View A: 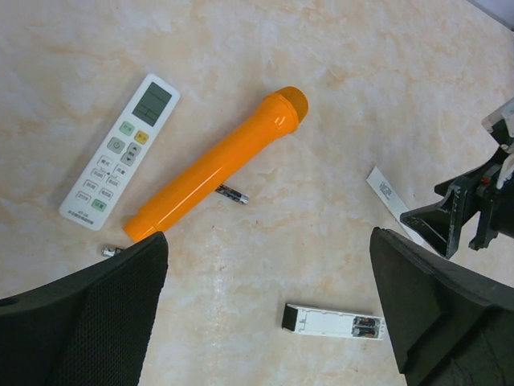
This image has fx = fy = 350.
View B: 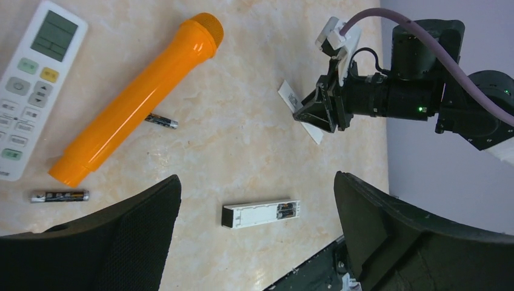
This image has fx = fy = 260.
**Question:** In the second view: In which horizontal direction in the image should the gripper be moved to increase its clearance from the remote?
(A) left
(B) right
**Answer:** (B)

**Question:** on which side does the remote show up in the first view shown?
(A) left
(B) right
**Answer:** (A)

